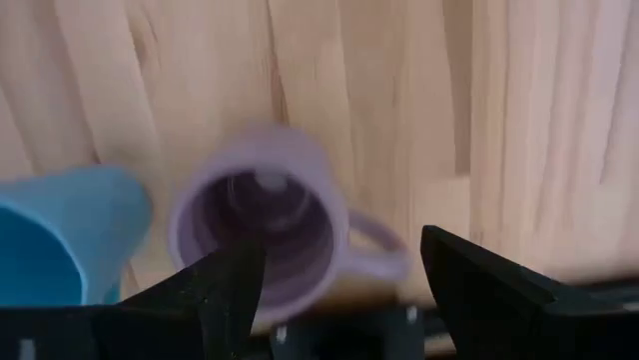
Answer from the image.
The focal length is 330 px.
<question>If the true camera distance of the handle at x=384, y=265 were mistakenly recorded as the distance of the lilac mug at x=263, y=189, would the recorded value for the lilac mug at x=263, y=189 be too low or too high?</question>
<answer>too low</answer>
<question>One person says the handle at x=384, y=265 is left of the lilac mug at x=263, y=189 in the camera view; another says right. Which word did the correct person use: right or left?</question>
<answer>right</answer>
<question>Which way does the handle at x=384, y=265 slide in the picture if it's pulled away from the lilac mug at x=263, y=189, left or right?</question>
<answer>right</answer>
